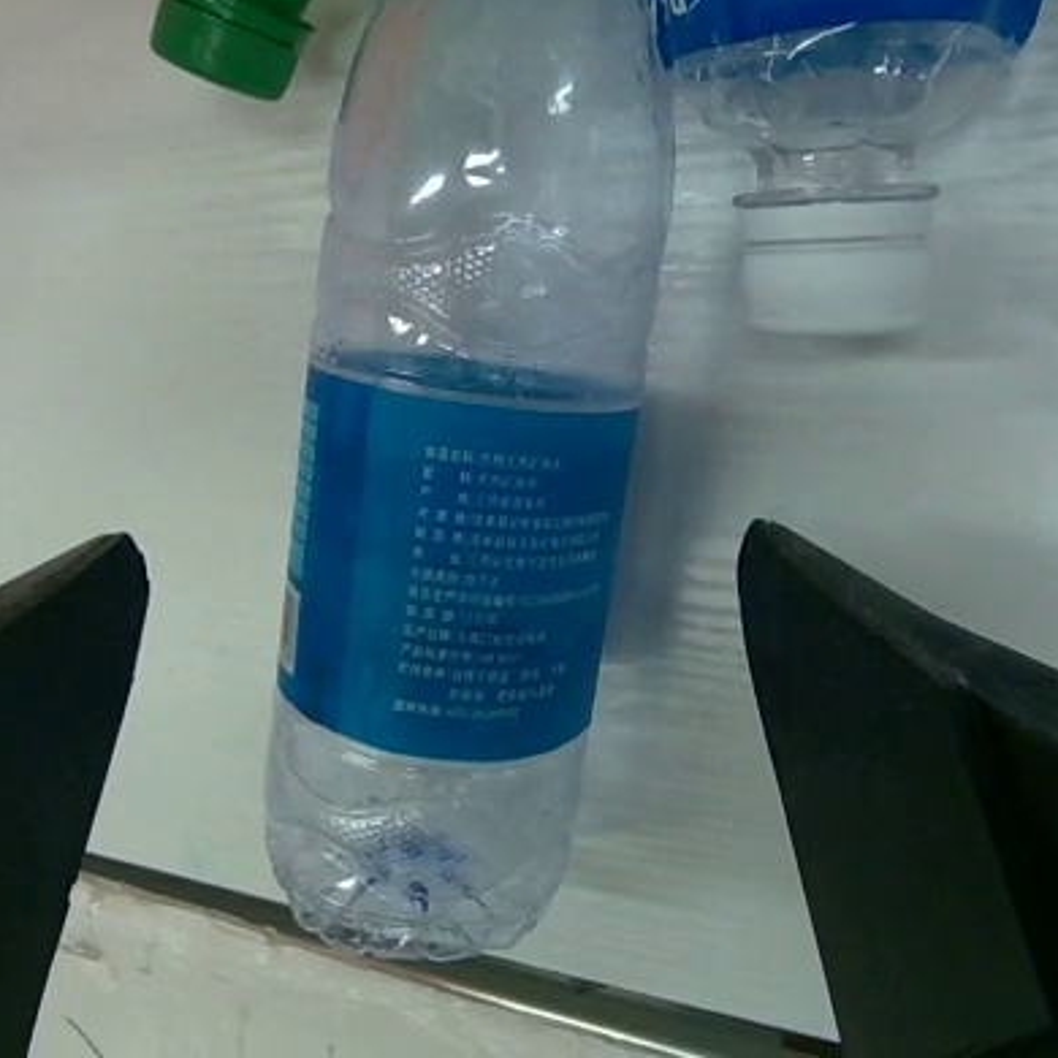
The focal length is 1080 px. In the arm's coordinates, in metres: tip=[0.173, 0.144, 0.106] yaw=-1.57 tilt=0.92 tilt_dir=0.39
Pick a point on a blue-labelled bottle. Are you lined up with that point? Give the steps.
Blue-labelled bottle: at (473, 462)
Spot straight below the gripper: (543, 518)
Error right in the picture ≈ -0.008 m
Error up in the picture ≈ 0.010 m
Picture right, in the arm's axes = (cos(yaw), sin(yaw)) = (cos(-1.57), sin(-1.57)) = (0.001, -1.000)
Picture up, in the arm's axes = (-sin(yaw), cos(yaw)) = (1.000, 0.001)
Move = error right × picture right + error up × picture up = -0.008 × (0.001, -1.000) + 0.010 × (1.000, 0.001) = (0.010, 0.008) m
New position = tip + move = (0.173, 0.144) + (0.010, 0.008) = (0.183, 0.152) m
Length of the move = √(0.010² + 0.008²) = 0.013 m
Lined up (within 0.02 m)? 0.013 < 0.02, so yes
